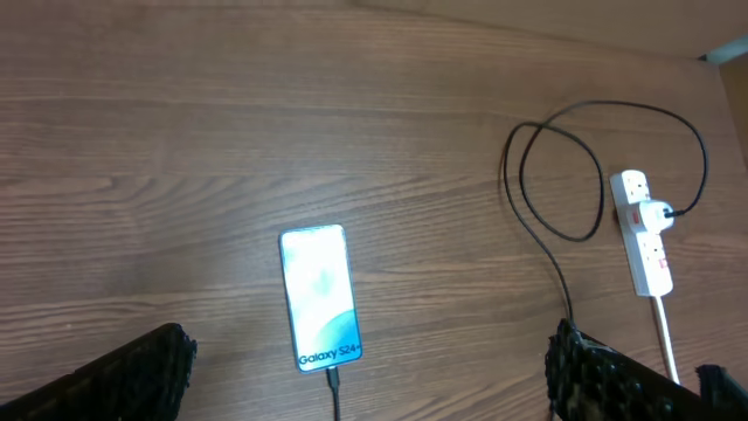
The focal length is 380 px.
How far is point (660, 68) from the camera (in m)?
0.760
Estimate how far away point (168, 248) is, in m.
0.399
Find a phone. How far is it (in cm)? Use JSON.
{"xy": [323, 317], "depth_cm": 43.2}
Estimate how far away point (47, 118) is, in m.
0.384
